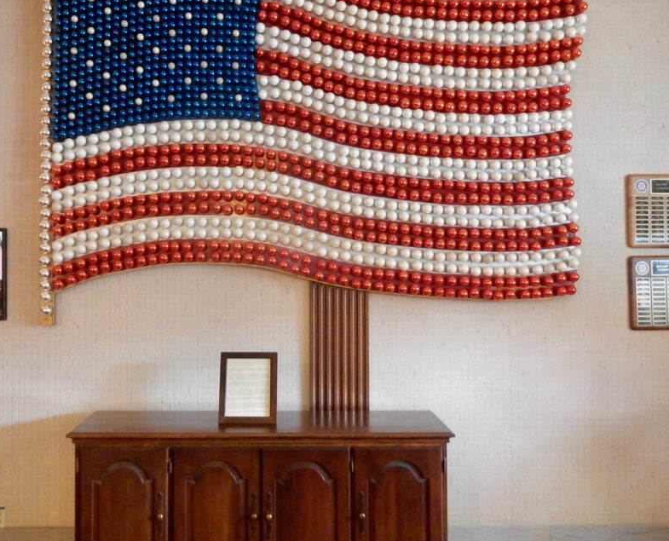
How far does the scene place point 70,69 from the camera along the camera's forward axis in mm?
3484

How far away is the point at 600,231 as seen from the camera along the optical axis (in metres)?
3.67

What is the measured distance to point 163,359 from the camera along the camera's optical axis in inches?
138

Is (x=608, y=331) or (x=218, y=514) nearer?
(x=218, y=514)

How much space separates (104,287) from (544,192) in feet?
7.54

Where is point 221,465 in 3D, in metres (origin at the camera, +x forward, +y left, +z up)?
(3.03, 0.50, -0.85)

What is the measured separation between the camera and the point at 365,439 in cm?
304

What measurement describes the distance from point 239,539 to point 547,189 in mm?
2259

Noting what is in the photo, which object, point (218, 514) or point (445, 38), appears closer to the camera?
point (218, 514)

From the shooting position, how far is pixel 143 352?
11.5 feet

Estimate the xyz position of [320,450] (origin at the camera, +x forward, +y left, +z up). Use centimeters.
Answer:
(305, 6, -78)

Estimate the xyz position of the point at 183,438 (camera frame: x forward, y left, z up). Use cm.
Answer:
(301, 66, -73)

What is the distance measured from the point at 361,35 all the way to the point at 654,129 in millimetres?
1605

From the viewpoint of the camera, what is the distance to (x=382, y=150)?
356 cm

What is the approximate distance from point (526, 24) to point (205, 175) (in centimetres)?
182

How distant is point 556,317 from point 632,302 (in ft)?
1.32

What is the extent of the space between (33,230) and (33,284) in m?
0.28

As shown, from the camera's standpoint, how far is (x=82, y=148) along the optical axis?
3.47m

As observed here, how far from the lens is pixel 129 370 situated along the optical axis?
11.5 ft

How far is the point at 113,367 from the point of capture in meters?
3.50
